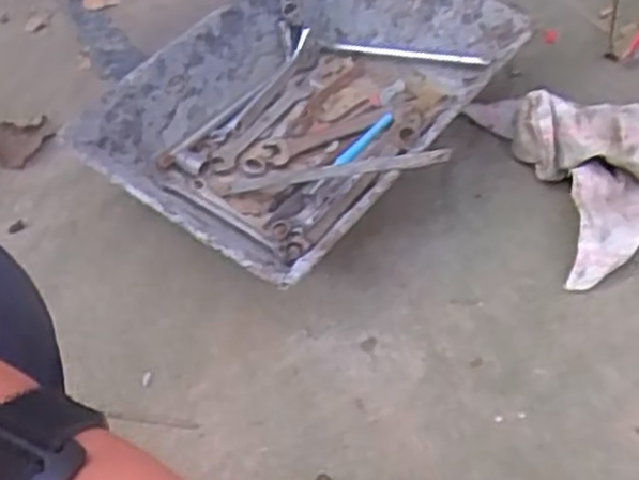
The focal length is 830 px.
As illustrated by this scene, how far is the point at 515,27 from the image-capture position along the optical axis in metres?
0.901

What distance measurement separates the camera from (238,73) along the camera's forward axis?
0.965m

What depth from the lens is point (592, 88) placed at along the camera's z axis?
1.010m

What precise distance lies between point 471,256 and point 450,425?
7.10 inches

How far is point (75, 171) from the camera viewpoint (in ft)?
3.026

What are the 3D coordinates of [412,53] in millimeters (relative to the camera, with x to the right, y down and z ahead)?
(108, -218, 970)

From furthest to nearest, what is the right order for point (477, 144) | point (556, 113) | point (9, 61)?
point (9, 61)
point (477, 144)
point (556, 113)

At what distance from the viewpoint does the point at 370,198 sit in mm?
785

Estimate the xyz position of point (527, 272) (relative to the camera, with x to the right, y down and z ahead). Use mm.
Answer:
(204, 32, 837)

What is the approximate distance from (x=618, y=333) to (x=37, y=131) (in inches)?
26.53

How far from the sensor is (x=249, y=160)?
927 millimetres

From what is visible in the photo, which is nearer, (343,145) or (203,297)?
(203,297)

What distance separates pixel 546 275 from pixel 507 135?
190 mm

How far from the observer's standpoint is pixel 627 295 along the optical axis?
0.824 meters

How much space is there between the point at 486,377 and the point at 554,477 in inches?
4.13

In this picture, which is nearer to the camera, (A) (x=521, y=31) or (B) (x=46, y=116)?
(A) (x=521, y=31)

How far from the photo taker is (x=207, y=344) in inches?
31.79

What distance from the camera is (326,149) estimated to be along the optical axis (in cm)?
92.1

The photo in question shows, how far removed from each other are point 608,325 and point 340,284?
0.840 ft

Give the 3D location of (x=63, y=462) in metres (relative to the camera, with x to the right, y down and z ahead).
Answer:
(-0.068, 0.059, 0.217)

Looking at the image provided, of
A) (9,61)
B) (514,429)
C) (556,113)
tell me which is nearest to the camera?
(514,429)

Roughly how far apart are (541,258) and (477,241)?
0.065 meters
